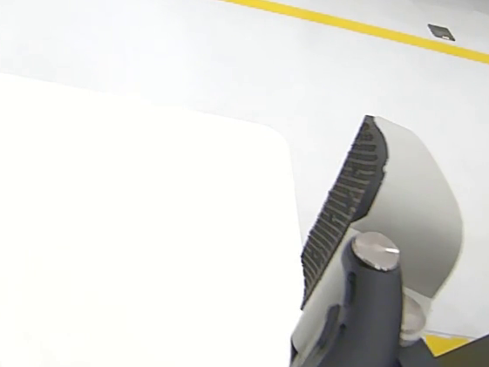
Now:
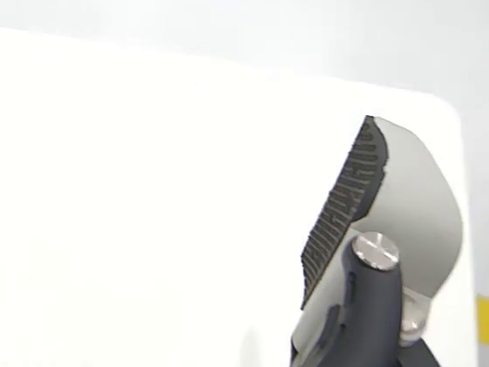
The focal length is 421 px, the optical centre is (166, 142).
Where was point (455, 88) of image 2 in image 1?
[285, 129]
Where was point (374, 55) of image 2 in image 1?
[219, 99]
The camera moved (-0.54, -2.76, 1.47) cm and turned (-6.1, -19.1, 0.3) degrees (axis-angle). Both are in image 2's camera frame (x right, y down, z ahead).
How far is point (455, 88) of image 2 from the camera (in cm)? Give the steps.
Same point in image 1: (285, 129)
Lens distortion: too large to triangulate
Depth ≈ 118.5 cm
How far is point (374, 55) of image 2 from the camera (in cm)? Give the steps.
Same point in image 1: (219, 99)
Lens distortion: too large to triangulate
Depth ≈ 128.8 cm
